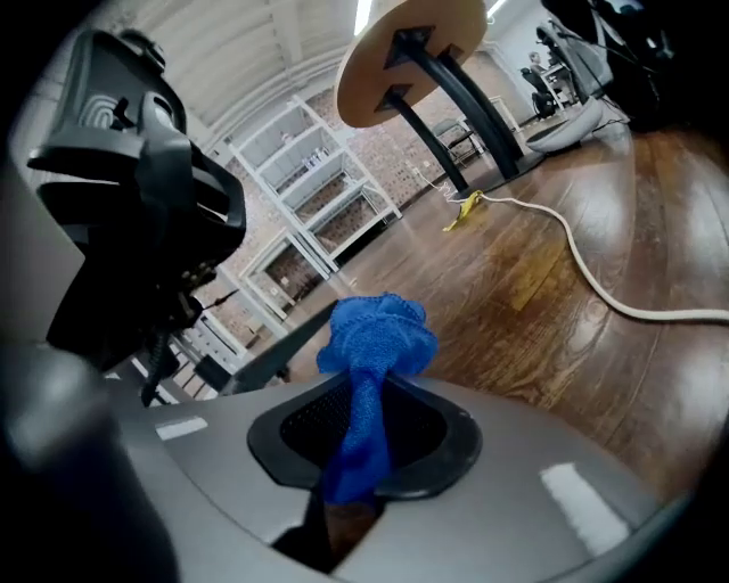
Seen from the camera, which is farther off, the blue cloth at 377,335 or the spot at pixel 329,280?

spot at pixel 329,280

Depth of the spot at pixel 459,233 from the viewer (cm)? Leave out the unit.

48.5

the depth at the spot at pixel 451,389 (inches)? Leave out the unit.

2.8

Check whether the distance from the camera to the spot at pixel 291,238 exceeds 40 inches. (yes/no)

yes

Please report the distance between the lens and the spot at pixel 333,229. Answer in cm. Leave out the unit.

237.0

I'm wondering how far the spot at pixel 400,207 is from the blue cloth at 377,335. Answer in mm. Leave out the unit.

2669

